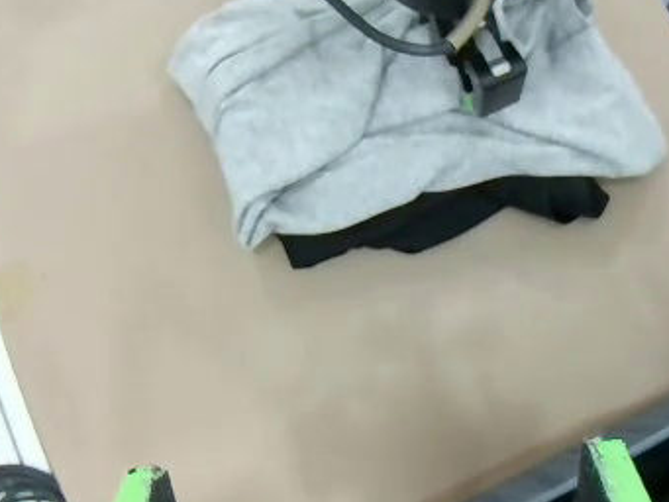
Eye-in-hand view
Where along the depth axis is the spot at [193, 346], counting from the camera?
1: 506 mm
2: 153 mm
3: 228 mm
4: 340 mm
1
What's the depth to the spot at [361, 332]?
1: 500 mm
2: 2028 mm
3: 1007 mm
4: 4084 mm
1
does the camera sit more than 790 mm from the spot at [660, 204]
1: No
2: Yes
1
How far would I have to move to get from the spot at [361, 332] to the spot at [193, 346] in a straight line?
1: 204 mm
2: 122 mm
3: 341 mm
2
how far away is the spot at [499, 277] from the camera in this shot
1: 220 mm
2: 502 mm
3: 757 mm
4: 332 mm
2
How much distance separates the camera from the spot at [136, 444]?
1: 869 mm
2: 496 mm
2
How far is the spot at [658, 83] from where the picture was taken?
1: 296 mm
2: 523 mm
2
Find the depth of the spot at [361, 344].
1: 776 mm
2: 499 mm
2
